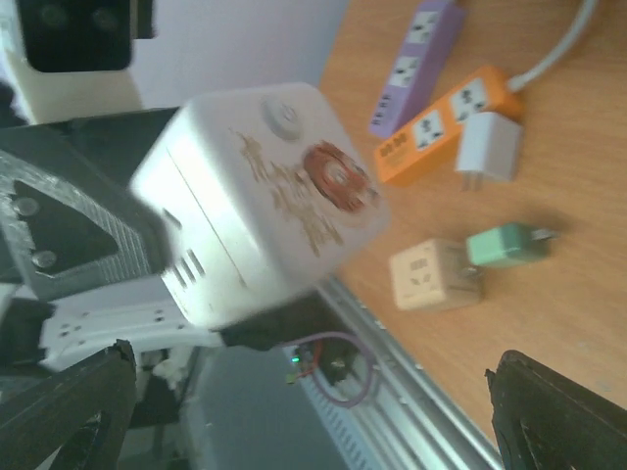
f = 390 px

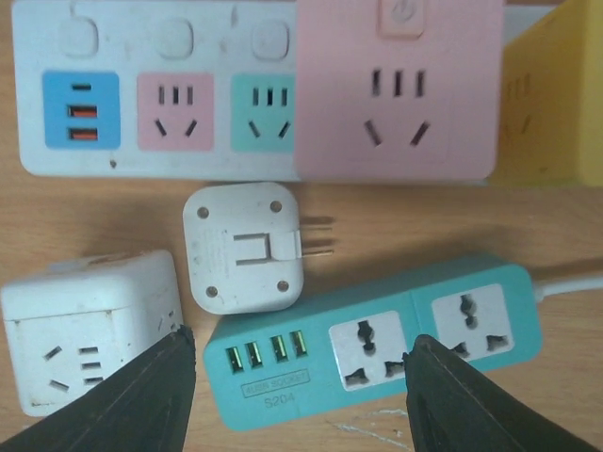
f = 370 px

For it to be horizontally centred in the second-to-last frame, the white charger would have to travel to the left.
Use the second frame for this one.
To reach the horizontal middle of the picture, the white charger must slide right.
